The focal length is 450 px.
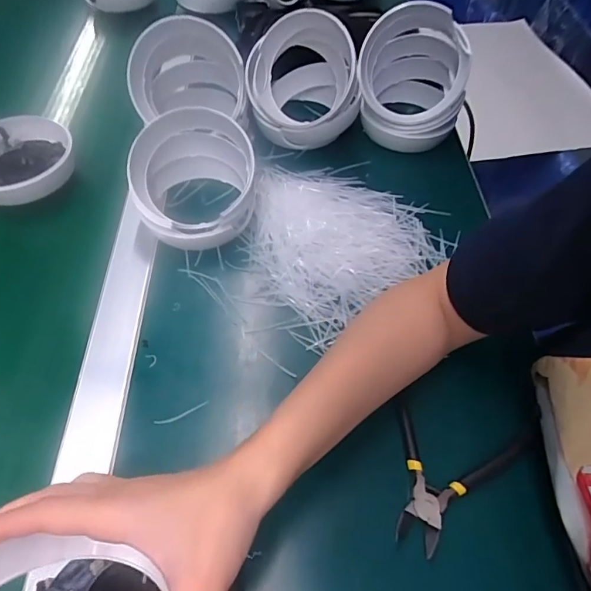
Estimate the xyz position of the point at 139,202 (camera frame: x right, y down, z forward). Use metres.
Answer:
(-0.144, -0.086, 0.415)

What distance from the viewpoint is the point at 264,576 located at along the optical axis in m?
0.293

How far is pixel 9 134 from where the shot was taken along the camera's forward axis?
497mm

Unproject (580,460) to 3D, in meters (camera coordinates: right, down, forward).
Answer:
(0.164, 0.095, 0.257)

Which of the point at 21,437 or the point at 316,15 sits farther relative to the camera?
the point at 21,437

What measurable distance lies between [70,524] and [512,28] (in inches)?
50.91

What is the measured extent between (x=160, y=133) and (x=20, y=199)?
0.155 m

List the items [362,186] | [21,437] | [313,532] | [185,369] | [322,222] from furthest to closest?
[21,437] → [362,186] → [322,222] → [185,369] → [313,532]

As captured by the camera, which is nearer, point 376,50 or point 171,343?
point 171,343

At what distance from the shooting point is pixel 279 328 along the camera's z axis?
398mm

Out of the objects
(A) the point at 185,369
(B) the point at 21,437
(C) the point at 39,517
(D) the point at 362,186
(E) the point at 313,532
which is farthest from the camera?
(B) the point at 21,437

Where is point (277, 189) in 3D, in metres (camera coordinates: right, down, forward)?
(-0.020, -0.116, 0.486)

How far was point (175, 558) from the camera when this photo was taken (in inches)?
8.09

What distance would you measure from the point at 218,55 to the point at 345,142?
0.582 feet

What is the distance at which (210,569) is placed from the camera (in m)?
0.204

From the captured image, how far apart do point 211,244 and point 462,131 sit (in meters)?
0.363

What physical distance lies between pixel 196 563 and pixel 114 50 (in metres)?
0.847

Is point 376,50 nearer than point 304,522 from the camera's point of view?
No

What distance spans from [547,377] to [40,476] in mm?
1126

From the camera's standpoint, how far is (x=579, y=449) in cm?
25.7

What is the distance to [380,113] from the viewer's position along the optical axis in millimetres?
510

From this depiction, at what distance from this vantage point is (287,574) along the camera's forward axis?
0.967 feet

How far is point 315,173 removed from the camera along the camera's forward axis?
0.510 m
